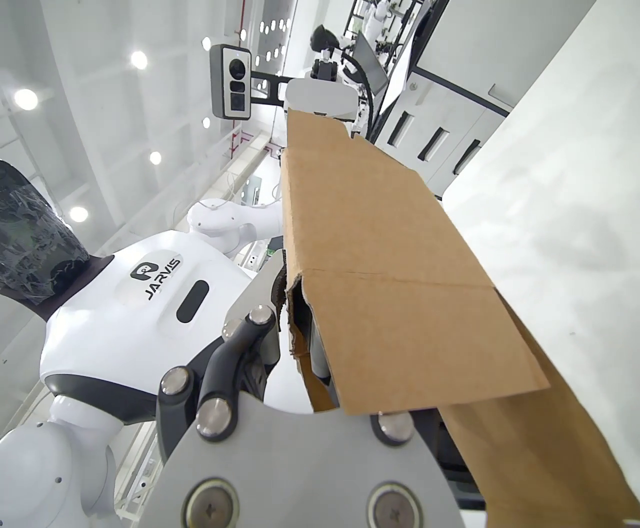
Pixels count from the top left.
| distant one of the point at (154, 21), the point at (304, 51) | The point at (304, 51). |
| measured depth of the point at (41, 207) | 0.35 m. |
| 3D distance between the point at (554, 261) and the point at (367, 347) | 0.42 m. |
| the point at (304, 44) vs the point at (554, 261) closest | The point at (554, 261). |
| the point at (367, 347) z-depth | 0.07 m. |
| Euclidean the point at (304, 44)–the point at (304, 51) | 0.13 m. |
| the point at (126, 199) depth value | 4.14 m. |
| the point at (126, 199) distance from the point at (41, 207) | 4.79 m. |
